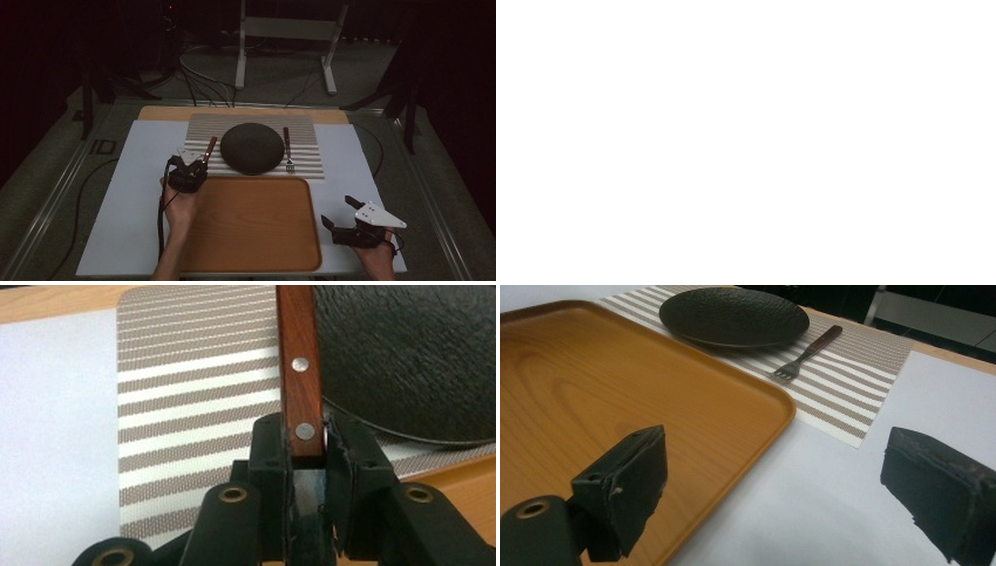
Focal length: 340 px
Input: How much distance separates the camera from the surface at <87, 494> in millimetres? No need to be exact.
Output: 207 mm
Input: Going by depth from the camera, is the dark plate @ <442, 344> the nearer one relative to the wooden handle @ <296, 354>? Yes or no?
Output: no
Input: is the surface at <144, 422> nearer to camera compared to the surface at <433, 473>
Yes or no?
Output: no
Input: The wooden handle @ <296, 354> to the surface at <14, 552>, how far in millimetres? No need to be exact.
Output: 187 mm
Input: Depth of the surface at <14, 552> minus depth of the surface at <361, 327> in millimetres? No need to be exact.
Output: -85 mm
